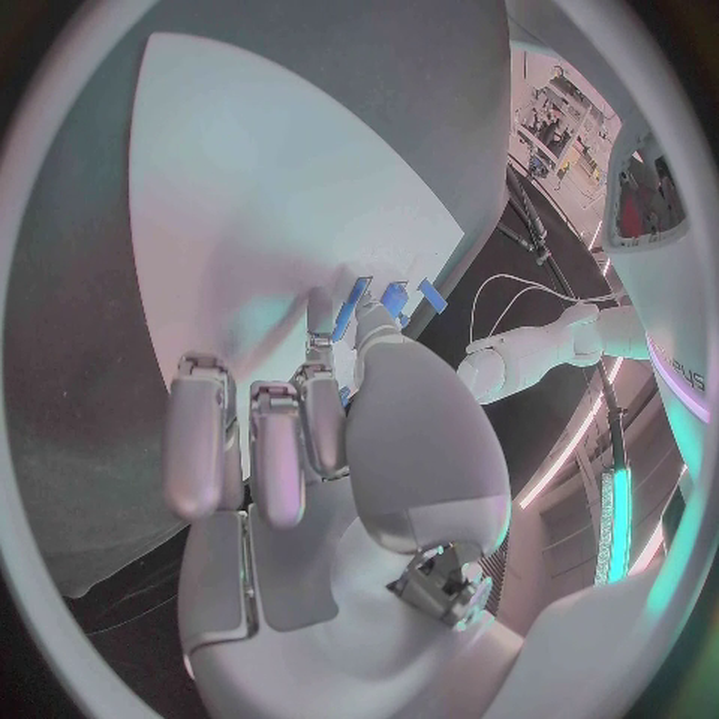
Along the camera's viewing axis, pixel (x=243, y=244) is 2.8 inches out.
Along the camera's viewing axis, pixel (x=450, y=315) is 28.6 inches out.
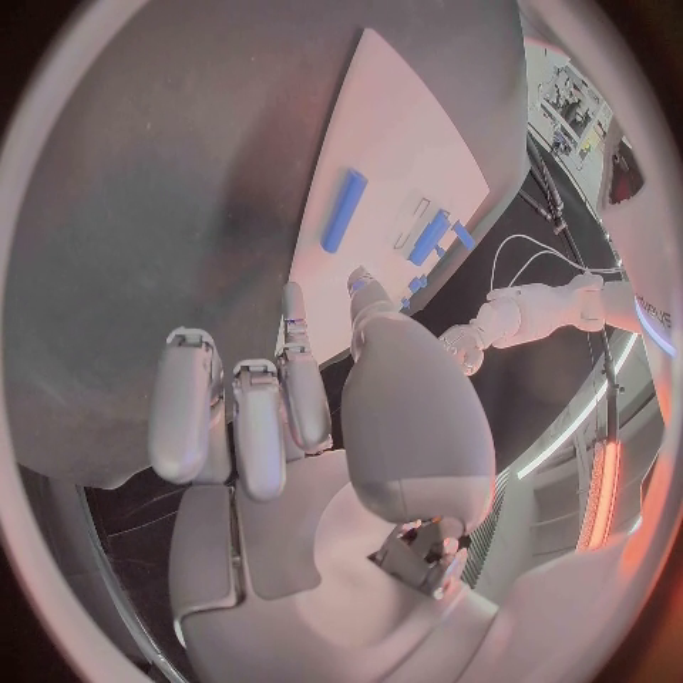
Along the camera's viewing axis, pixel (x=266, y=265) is 5.2 inches out.
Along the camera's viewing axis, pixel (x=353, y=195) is 4.4 inches out.
